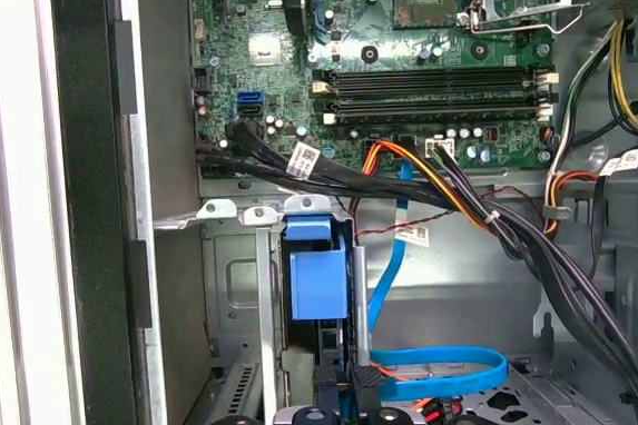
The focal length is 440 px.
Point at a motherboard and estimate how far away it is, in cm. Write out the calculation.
Pixel: (334, 47)
Endpoints: (193, 56), (550, 56)
Size in pixels = 550 - 193 = 357 px
Real size ~ 24.4 cm
Distance from the camera = focal length * real size / size in pixels = 440 * 24.4 / 357 = 30.1 cm
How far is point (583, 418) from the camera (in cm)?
25.6
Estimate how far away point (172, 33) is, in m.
0.258
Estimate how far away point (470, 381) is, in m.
0.167
